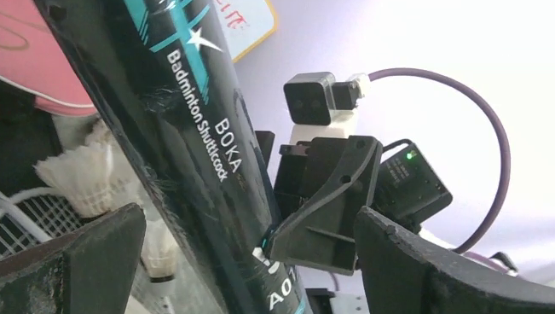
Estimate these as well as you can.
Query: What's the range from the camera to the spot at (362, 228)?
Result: 135 mm
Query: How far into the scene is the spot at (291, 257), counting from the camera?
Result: 218 mm
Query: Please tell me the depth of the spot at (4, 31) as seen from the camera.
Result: 301 mm
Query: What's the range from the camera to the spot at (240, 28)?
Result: 701 mm
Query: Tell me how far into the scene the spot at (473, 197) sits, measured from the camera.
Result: 740 mm
